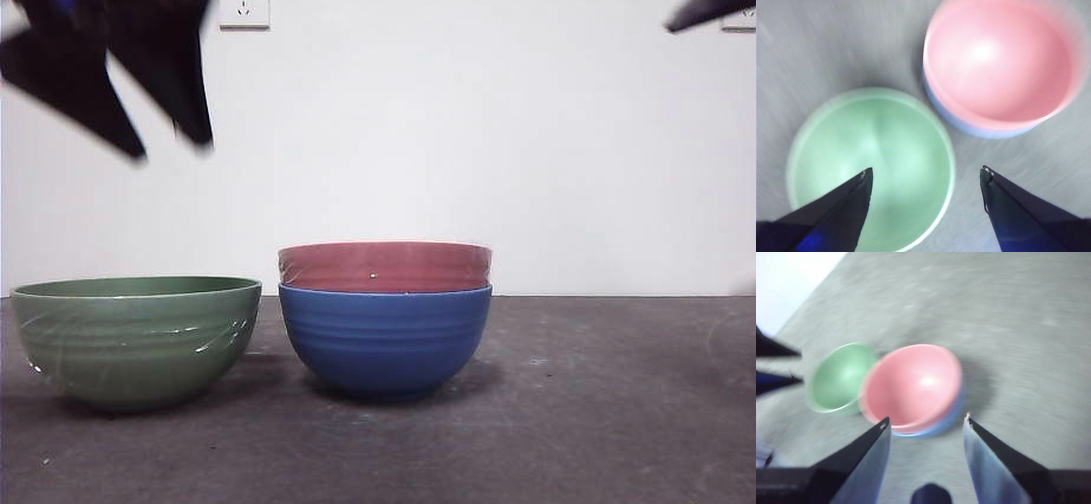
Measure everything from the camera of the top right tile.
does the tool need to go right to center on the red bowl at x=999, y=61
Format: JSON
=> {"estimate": true}
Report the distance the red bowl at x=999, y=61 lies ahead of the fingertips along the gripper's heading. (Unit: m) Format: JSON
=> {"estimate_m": 0.201}
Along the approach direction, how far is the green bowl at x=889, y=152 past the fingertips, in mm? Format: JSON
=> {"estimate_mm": 142}
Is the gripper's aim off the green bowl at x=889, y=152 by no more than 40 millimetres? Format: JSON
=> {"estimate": false}
